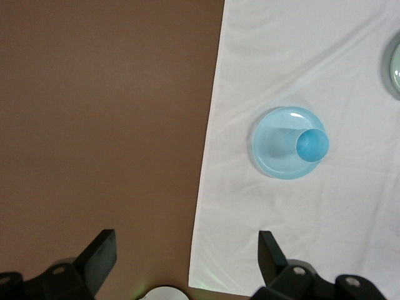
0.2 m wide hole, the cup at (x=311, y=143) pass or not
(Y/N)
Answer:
Y
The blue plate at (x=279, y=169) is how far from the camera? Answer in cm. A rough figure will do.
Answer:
Somewhere near 62 cm.
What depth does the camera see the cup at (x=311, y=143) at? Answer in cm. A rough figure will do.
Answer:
It's roughly 54 cm from the lens.
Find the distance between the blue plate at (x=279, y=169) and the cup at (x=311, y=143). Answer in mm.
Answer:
Straight line: 114 mm.
